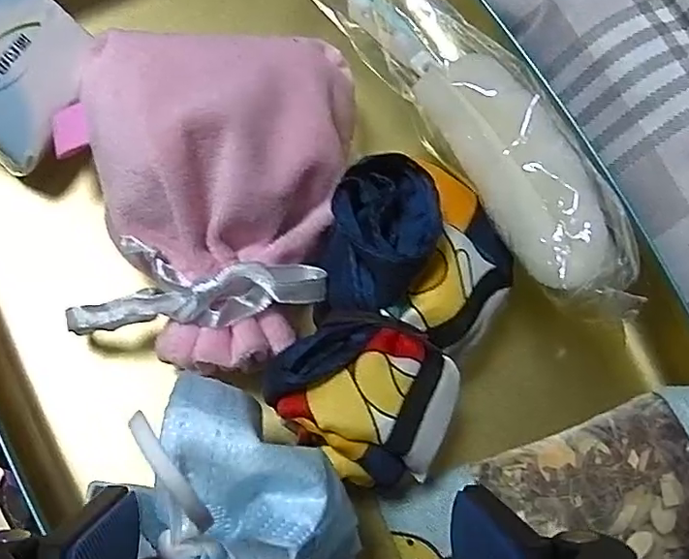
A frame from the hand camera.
- Assess if pixel (198, 451) is at a larger distance from the camera than pixel (470, 51).
- No
- 50 cm — is pixel (670, 306) closer than that to the camera?
- Yes
- Does pixel (512, 299) appear closer to the camera than pixel (291, 409) in this picture?
- No
- How far does the camera sit from pixel (379, 323) in centimeters? Answer in a sentence.
- Pixel (379, 323) is at a depth of 18.9 cm.
- If you measured straight from pixel (512, 299) to pixel (379, 323) with a ruler, what would you get in centimeters? Answer in a sentence.
- The segment joining pixel (512, 299) and pixel (379, 323) has a length of 6.6 cm.
- From where this photo was taken, how far away is pixel (300, 342) in centimeters? Answer in a sentence.
- The camera is separated from pixel (300, 342) by 18.6 cm.
